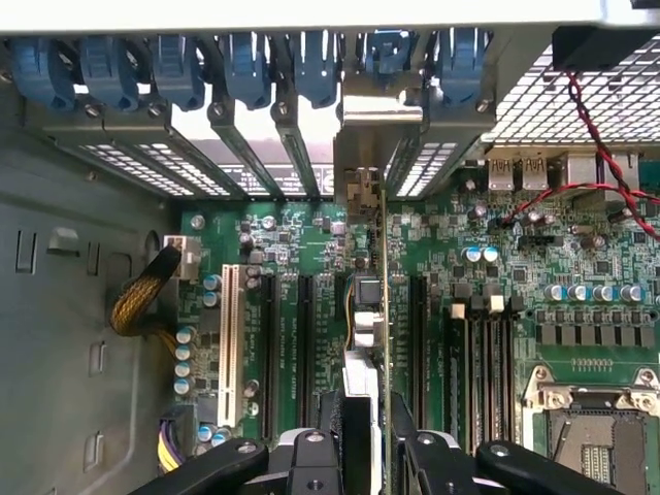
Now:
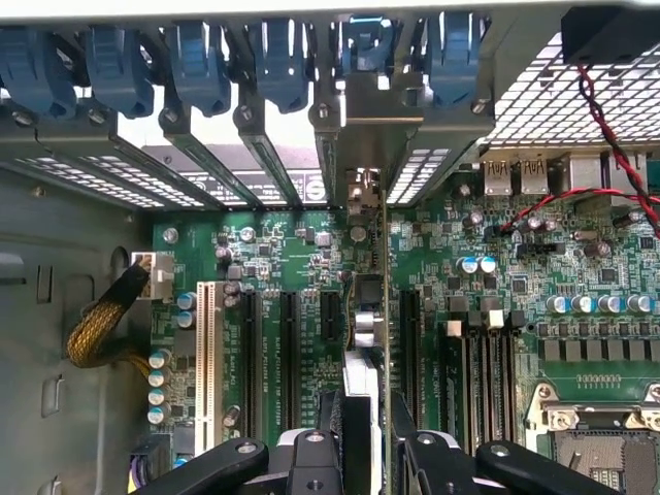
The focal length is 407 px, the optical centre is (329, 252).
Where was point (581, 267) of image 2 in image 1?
[577, 259]
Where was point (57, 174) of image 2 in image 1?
[108, 161]
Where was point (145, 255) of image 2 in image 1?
[177, 238]
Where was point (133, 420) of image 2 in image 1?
[162, 389]
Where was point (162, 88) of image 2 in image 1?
[211, 85]
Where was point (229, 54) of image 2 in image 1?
[270, 57]
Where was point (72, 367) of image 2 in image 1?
[114, 335]
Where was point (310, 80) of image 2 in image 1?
[338, 81]
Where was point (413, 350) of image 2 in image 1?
[419, 331]
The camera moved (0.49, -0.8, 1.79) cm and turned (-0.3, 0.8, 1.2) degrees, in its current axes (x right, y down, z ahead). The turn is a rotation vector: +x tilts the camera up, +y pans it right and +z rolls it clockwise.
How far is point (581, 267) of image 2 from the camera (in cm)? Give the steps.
Match in image 1: (577, 259)
Lens distortion: small
With the camera's turn undone = (577, 259) rotated by (0.3, -0.8, -1.2) degrees = (569, 252)
Parallax in y = 252 − 267 = -15 px
Pixels from centre = 252 − 252 = 0 px
Depth = (focal length × move down − pixels from centre × move ahead) ÷ parallax = (407 × (-0.8) − 0 × 1.79) ÷ (-15) = (-325.6 − 0) ÷ (-15) = -325.6 ÷ (-15) = 21.7 cm
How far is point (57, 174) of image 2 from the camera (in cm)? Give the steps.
Match in image 1: (108, 161)
Lens distortion: small
With the camera's turn undone = (108, 161) rotated by (0.3, -0.8, -1.2) degrees = (98, 163)
Parallax in x = 98 − 57 = 41 px
Pixels from centre = 98 − 329 = -231 px
Depth = (focal length × move right − pixels from centre × move ahead) ÷ parallax = (407 × 0.49 − (-231) × 1.79) ÷ 41 = (199.43 − (-413.49)) ÷ 41 = 612.92 ÷ 41 = 14.9 cm
